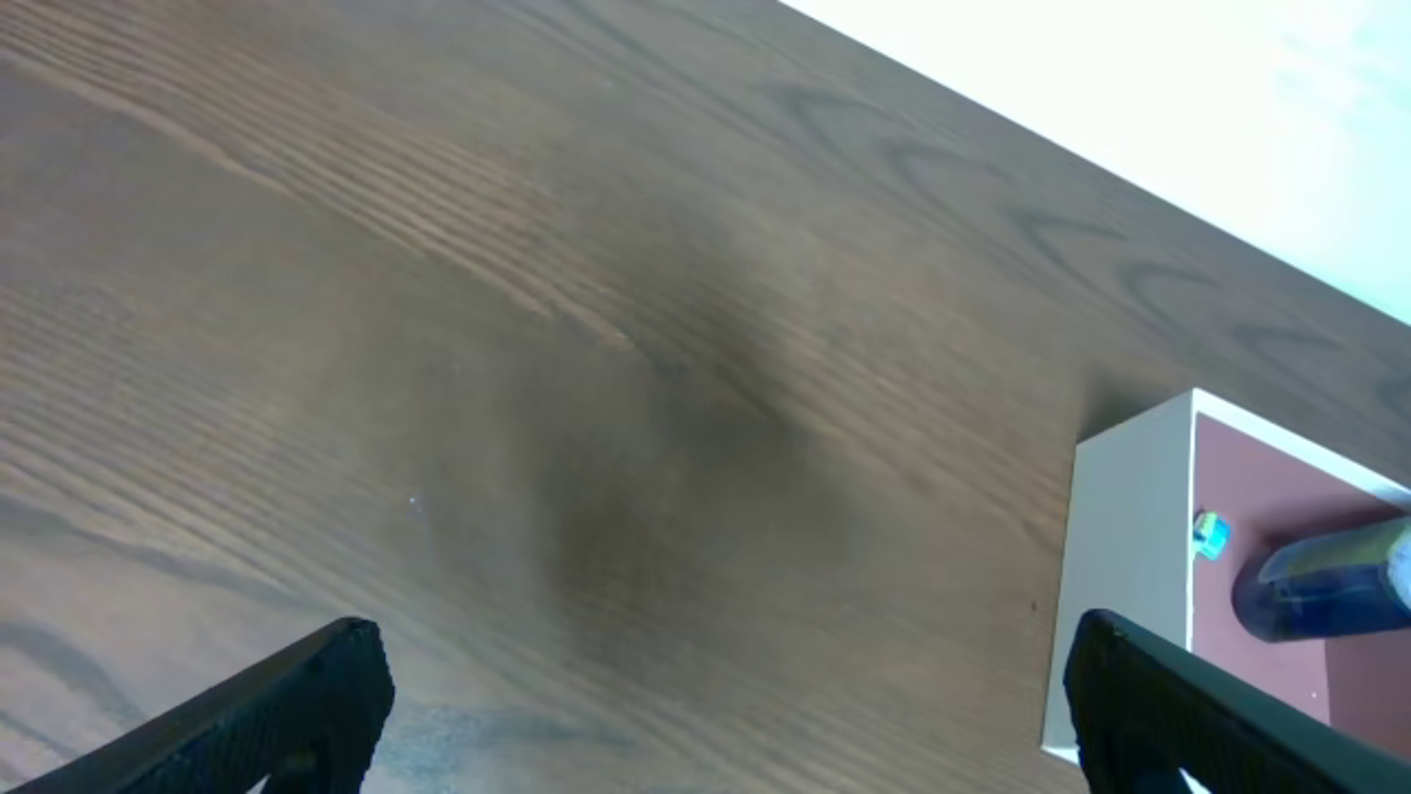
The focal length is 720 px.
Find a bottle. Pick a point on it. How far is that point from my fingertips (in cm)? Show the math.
Where the fingertips would meet: at (704, 651), depth ≈ 9.5 cm
Bottle: at (1330, 585), depth ≈ 36.9 cm
Forward = object depth - fingertip depth = 36.9 - 9.5 = 27.4 cm
Right of the fingertips ≈ 32.3 cm
Down from the fingertips ≈ 6.4 cm
Distance = √(forward² + right² + down²) = √(27.4² + 32.3² + 6.4²) = 42.8 cm
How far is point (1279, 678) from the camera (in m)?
0.425
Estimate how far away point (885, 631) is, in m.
0.379
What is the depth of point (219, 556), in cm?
31.4
